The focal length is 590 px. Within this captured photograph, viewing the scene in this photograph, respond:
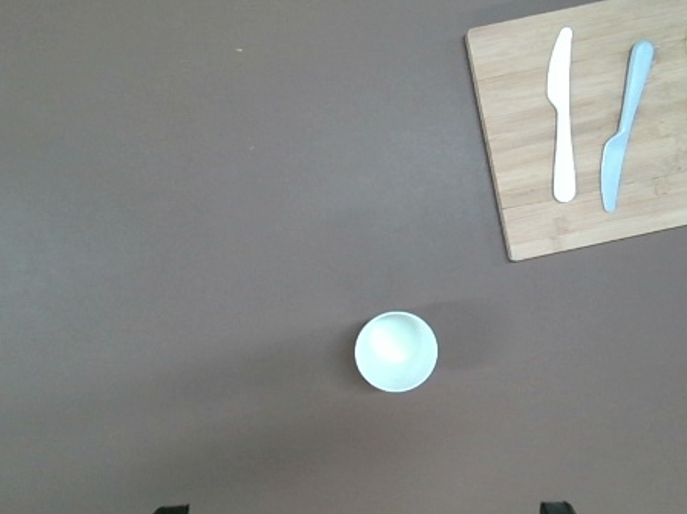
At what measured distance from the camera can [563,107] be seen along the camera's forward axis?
23.56 inches

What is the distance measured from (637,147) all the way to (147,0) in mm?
522

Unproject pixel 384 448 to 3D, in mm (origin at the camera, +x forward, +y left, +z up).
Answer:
(630, -45, -209)

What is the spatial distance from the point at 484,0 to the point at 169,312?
0.460m

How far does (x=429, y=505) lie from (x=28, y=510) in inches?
17.21

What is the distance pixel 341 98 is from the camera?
624 mm

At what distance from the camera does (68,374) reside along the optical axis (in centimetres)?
65.3

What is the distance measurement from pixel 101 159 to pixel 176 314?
176 millimetres

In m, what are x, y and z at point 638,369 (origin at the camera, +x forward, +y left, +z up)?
(0.607, -0.321, -0.122)

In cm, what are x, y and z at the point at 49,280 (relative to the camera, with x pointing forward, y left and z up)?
(65.1, 30.5, -2.6)

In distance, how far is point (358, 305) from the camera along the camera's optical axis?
62.8cm

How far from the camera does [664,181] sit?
59.4 cm

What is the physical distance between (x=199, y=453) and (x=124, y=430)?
84mm

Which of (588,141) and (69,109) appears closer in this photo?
(588,141)

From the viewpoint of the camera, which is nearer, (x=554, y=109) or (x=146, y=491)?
(x=554, y=109)

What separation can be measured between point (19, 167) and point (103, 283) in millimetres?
145

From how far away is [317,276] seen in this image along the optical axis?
630 mm

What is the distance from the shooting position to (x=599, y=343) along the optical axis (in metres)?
0.610

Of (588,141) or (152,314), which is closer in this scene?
(588,141)

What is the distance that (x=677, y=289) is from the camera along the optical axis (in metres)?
0.602

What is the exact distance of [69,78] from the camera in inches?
25.33
